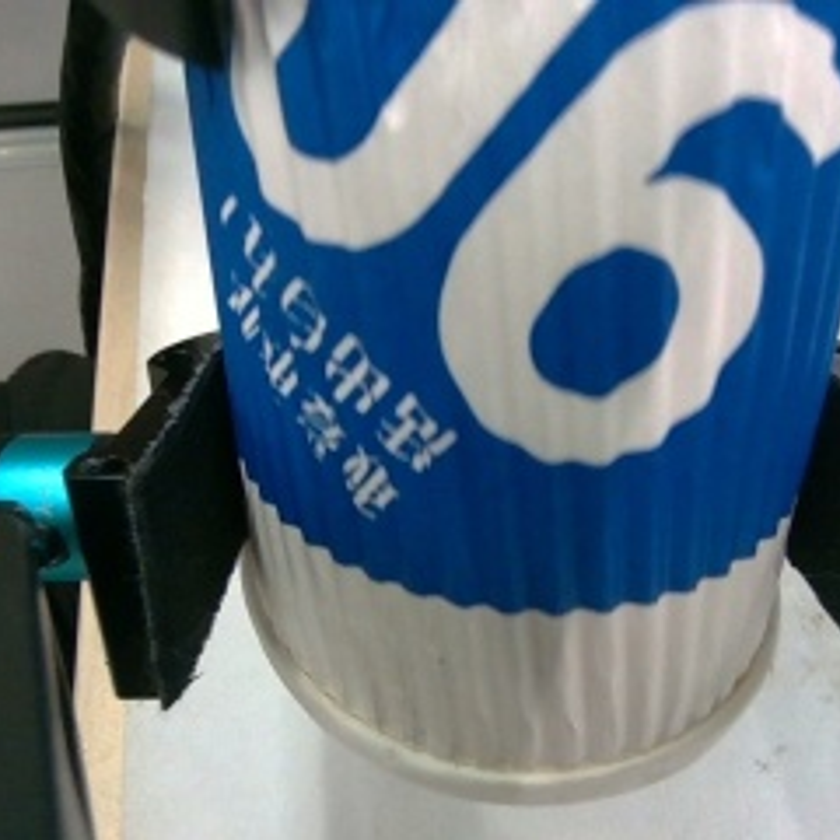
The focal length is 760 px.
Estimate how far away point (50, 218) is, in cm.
115.2
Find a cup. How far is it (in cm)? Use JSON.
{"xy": [537, 190], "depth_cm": 5.6}
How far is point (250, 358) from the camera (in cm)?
7.4
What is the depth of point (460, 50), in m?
0.053
